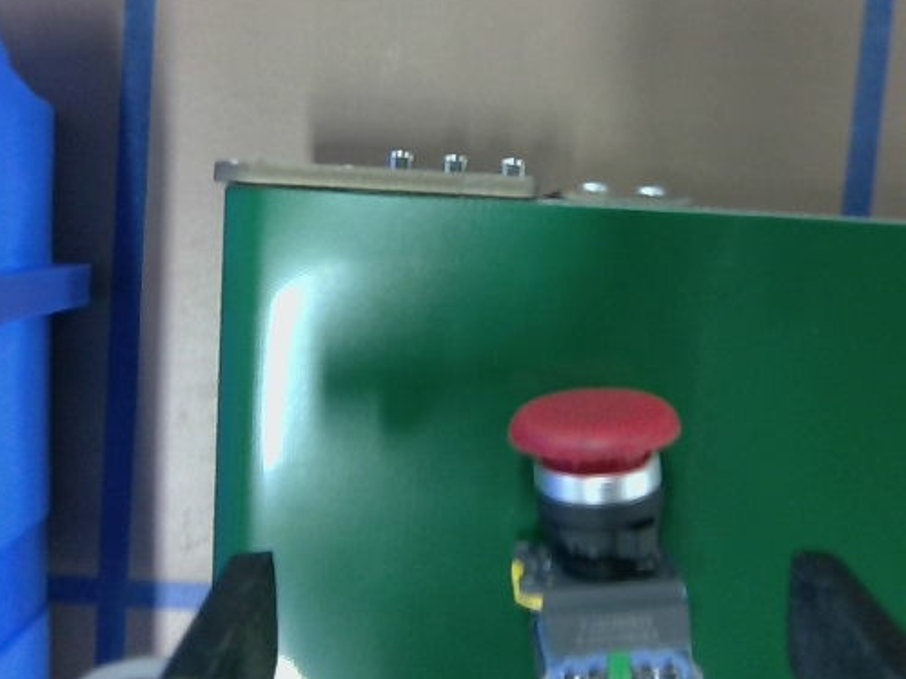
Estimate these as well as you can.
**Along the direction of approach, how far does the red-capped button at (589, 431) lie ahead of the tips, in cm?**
5.2 centimetres

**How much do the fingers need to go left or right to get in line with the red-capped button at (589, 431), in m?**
0.016 metres to the right

